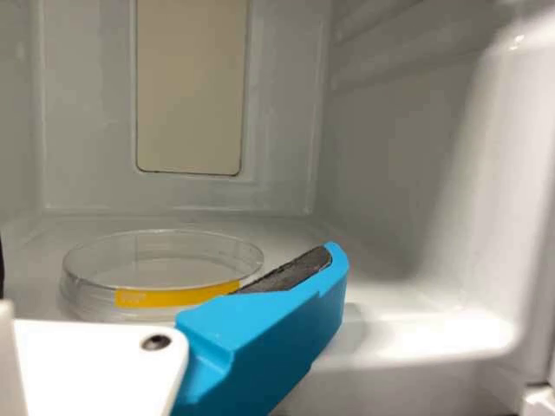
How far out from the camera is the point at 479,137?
7.26 inches

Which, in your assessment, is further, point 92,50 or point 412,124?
point 92,50

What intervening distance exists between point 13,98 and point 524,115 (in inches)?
14.23

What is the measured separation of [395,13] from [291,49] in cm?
13.1

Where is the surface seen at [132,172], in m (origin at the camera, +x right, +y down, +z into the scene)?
(-0.139, -0.034, 0.377)

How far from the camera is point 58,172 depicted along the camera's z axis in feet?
1.174

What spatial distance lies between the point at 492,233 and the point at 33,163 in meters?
0.359

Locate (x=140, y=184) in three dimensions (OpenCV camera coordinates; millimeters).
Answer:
(-132, -23, 380)

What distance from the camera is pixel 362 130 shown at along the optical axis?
303mm

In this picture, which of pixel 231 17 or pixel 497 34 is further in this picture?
pixel 231 17

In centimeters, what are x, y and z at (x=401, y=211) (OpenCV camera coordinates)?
(7.9, 0.3, 24.7)

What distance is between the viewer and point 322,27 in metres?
0.367

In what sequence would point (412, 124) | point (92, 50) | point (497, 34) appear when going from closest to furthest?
point (497, 34) → point (412, 124) → point (92, 50)

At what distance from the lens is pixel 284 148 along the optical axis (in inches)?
15.75

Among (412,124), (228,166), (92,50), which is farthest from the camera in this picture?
(228,166)

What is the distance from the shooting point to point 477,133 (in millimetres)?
185

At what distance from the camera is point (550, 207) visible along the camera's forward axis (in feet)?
0.498

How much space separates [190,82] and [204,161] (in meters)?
0.076

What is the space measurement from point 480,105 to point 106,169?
317 mm

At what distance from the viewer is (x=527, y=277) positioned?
159mm

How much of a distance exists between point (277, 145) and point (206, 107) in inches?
3.10

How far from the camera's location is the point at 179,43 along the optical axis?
1.170ft

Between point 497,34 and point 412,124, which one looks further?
point 412,124
